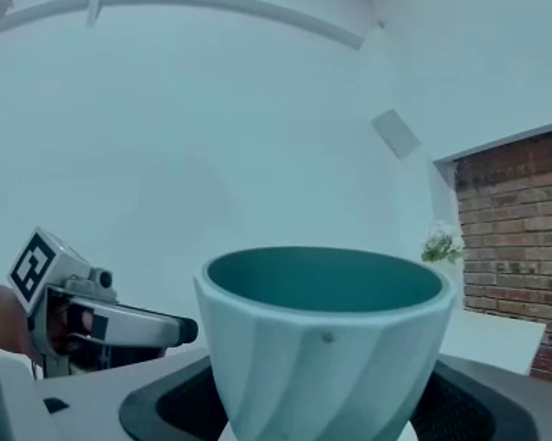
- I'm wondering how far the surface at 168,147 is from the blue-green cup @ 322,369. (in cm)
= 73.2
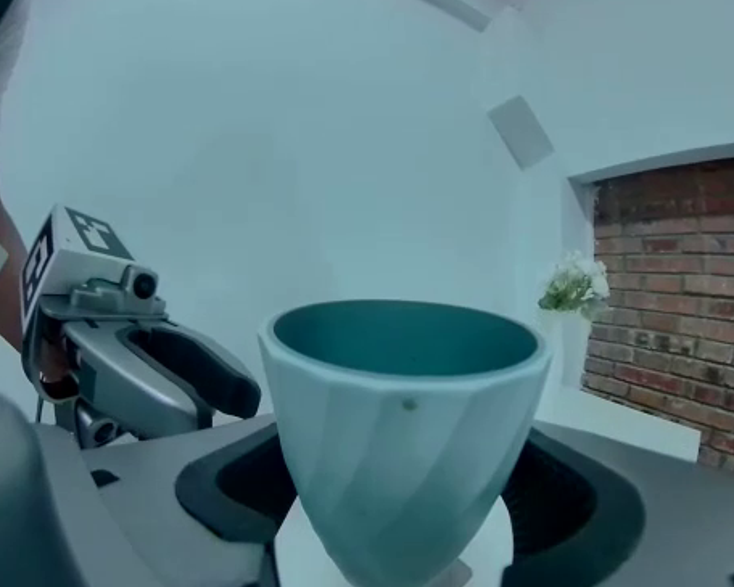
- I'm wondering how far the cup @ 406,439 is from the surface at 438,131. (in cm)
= 75.0
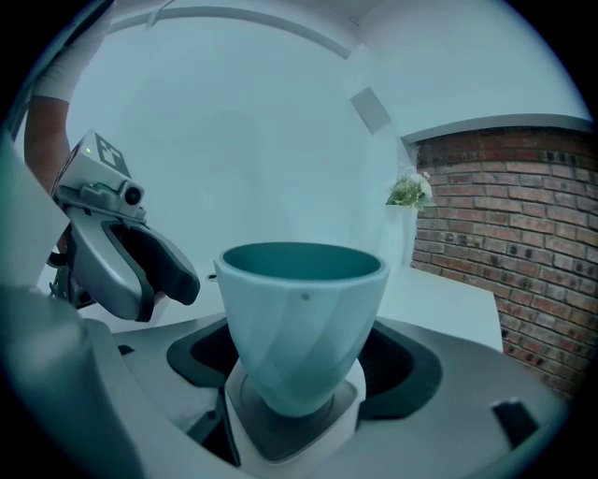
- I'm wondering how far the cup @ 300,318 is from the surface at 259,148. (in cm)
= 53.2
